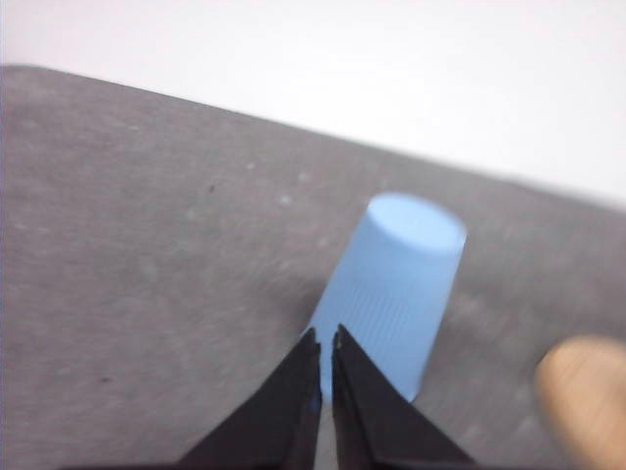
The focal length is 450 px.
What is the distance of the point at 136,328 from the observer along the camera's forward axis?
282mm

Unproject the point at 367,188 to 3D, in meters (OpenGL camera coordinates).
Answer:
(0.070, 0.060, -0.572)

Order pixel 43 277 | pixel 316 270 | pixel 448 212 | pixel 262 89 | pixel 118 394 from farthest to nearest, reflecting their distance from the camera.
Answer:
pixel 262 89 → pixel 448 212 → pixel 316 270 → pixel 43 277 → pixel 118 394

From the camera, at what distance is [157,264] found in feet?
1.119

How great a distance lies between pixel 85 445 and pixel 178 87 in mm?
581

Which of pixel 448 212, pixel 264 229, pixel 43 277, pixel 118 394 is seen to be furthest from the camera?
pixel 448 212

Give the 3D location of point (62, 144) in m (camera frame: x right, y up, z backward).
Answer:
(-0.258, 0.094, -0.471)

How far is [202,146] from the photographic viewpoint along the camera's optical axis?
55.6 centimetres

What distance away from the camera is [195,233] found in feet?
1.272

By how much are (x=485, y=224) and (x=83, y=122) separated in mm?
502

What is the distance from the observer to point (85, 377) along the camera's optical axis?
0.245m

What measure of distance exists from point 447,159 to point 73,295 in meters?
0.603

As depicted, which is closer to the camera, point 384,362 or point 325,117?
point 384,362

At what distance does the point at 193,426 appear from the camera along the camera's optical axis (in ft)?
0.771

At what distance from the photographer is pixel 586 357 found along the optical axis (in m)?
0.350

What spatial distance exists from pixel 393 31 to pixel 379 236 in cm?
50.4

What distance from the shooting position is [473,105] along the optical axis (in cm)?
68.8

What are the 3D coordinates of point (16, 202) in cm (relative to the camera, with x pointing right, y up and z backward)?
(-23.7, 2.6, -36.5)

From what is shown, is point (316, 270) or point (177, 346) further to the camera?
point (316, 270)

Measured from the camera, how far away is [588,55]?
2.128ft

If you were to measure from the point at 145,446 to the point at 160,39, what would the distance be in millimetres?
594

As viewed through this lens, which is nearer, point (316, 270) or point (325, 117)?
point (316, 270)

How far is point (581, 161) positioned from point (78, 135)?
2.425ft
